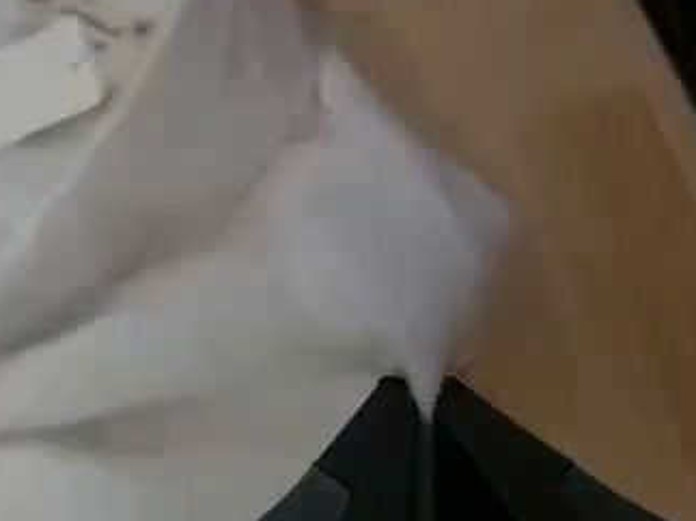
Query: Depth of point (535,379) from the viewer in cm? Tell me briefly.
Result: It's 21.7 centimetres away.
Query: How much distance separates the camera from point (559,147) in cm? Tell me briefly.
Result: Estimated at 23.7 centimetres.
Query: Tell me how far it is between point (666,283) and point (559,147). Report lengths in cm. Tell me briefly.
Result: Estimated: 5.7 centimetres.
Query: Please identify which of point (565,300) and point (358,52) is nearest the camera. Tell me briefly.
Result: I'd say point (565,300).
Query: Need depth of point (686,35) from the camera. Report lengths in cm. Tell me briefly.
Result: Maybe 23.4 centimetres.
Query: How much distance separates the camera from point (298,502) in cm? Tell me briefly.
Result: Roughly 6.5 centimetres.
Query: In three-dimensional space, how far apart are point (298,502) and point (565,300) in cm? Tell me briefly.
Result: roughly 17.4 centimetres
